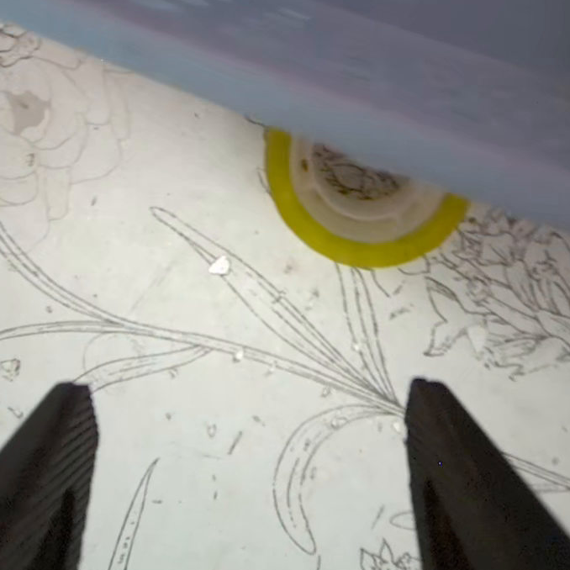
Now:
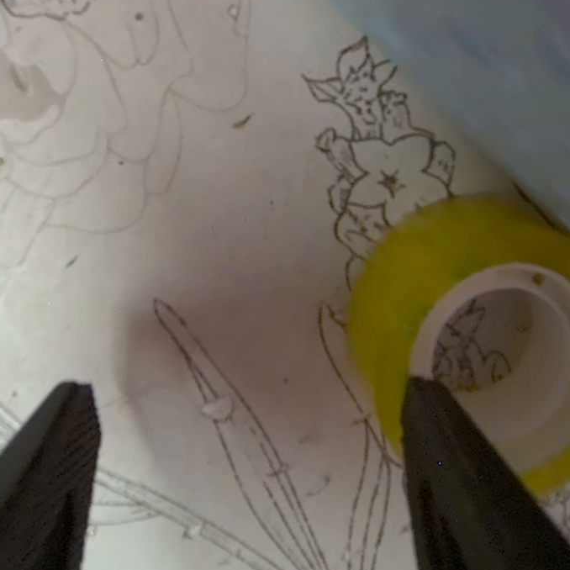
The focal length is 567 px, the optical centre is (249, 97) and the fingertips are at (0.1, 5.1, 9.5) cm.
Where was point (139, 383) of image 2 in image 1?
[164, 265]
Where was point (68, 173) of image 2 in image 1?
[70, 147]
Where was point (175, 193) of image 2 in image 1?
[134, 134]
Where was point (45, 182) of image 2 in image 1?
[60, 158]
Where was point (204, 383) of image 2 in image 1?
[203, 252]
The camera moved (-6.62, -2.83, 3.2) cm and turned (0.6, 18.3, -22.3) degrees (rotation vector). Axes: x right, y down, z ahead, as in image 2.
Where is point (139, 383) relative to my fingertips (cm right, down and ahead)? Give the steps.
In image 1: (164, 265)
Lens distortion: small
Without the rotation = (164, 265) rotated by (-0.6, -18.3, 22.3) degrees = (-104, 204)
Shift in x = -104 - 139 = -243 px
Pixels from centre = -104 - 249 = -353 px
Depth = (focal length · move right - pixels from centre · move ahead) / shift = (567 · (-6.62) - (-353) · 3.2) / (-243) = (-3753.54 - (-1129.6)) / (-243) = -2623.94 / (-243) = 10.8 cm
Right of the camera ≈ -2.1 cm
Down from the camera ≈ 5.1 cm
From the fingertips = (right, down, depth) - fingertips = (-2.1, 5.1, 10.8) - (0.1, 5.1, 9.5) = (-2.2, 0.0, 1.3) cm
Would the fingertips close on that exact spot? maybe
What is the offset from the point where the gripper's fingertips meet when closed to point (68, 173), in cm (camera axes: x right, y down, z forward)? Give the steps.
In image 1: (70, 147)
Lens distortion: small
Without the rotation = (70, 147) rotated by (-0.6, -18.3, 22.3) degrees = (-164, 39)
Shift in x = -164 - 68 = -232 px
Pixels from centre = -164 - 249 = -413 px
Depth = (focal length · move right - pixels from centre · move ahead) / shift = (567 · (-6.62) - (-413) · 3.2) / (-232) = (-3753.54 - (-1321.6)) / (-232) = -2431.94 / (-232) = 10.5 cm
Right of the camera = (x - centre x) · depth / focal length = (68 - 249) · 10.5 / 567 = -3.4 cm
Down from the camera = (y - centre y) · depth / focal length = (173 - 97) · 10.5 / 567 = 1.4 cm
From the fingertips = (right, down, depth) - fingertips = (-3.4, 1.4, 10.5) - (0.1, 5.1, 9.5) = (-3.5, -3.7, 1.0) cm
Would the fingertips close on that exact spot? no
